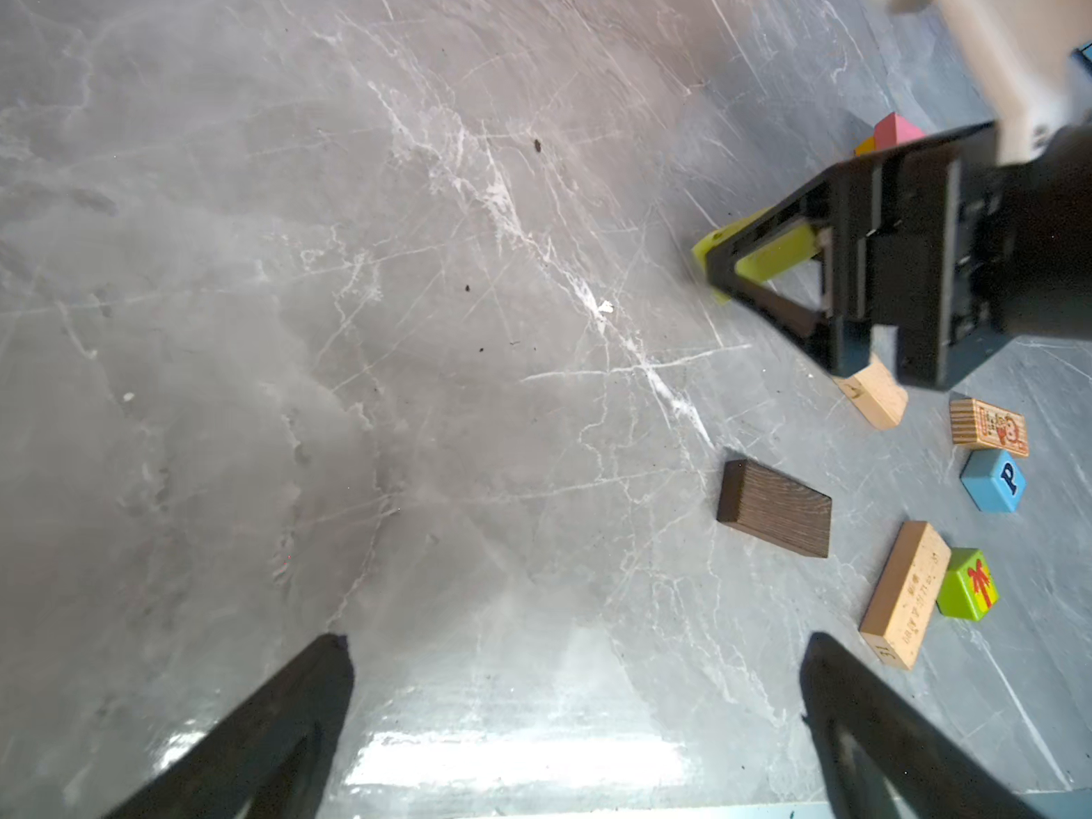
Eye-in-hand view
The small blue wooden cube at pixel (994, 481) has a width of 41 mm.
The depth of the small tan picture block at pixel (901, 605) is 250 mm.
